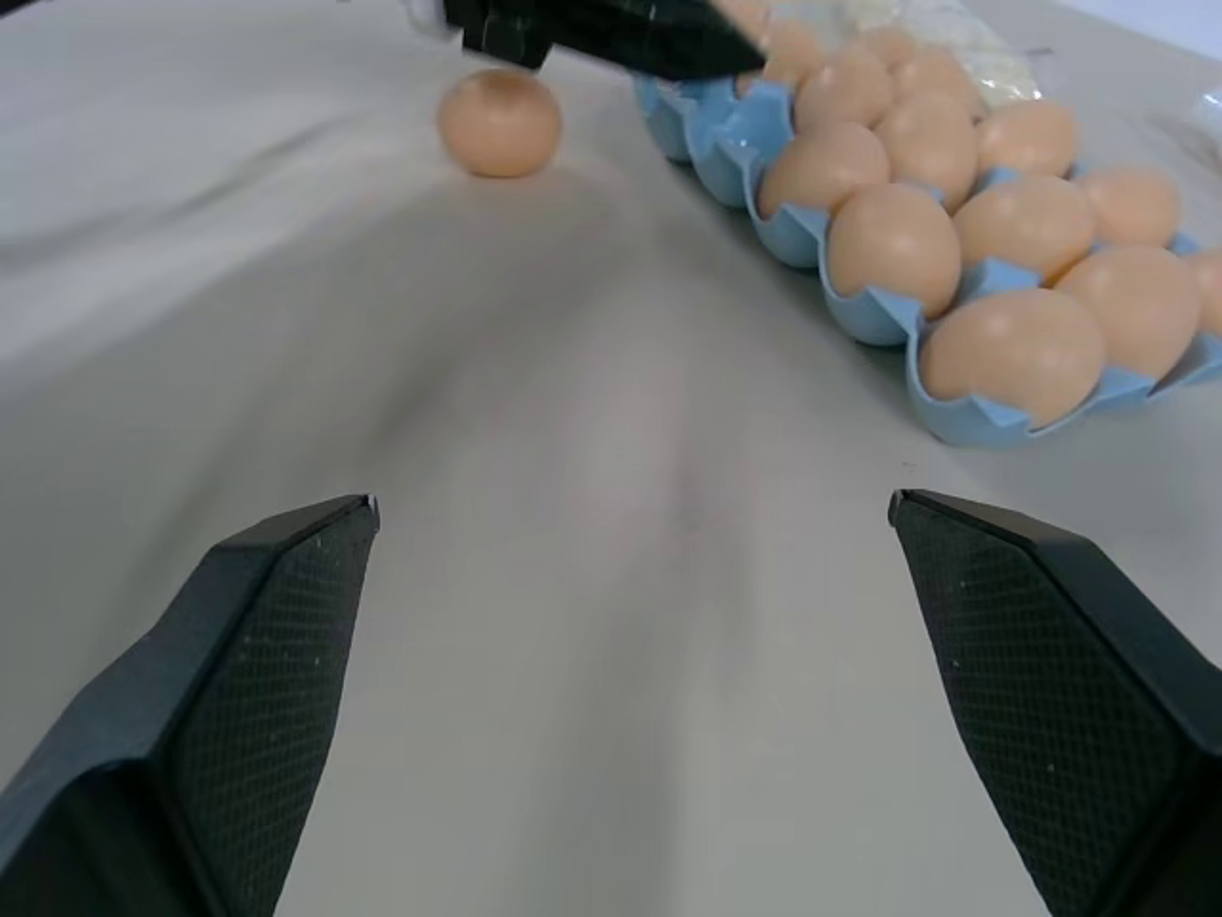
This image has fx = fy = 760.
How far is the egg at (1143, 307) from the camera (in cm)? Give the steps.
Physical size ≈ 3.8 cm
Edge pixels: (1103, 251), (1179, 357)
Size in pixels = √((1179 - 1103)² + (357 - 251)²) = 130 px
Distance = focal length × physical size / size in pixels = 760 × 3.8 / 130 = 22.2 cm
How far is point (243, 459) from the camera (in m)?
0.198
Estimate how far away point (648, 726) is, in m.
0.163
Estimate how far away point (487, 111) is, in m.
0.271
